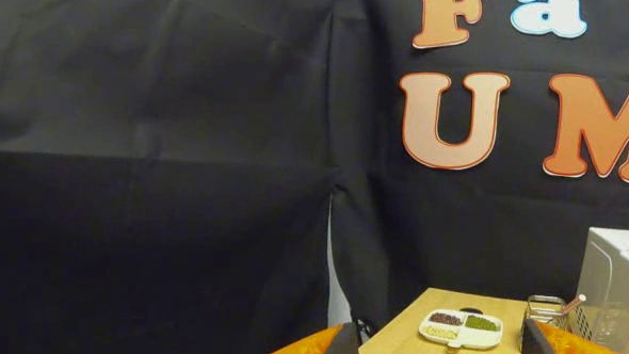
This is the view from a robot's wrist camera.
camera-to-divided dish near (460, 327) distance	55.0cm
the spot at (312, 27) camera depth	111.0cm
measured distance the spot at (410, 161) to the divided dish near (460, 327)	60.5cm
the spot at (410, 161) depth estimate	101.2cm
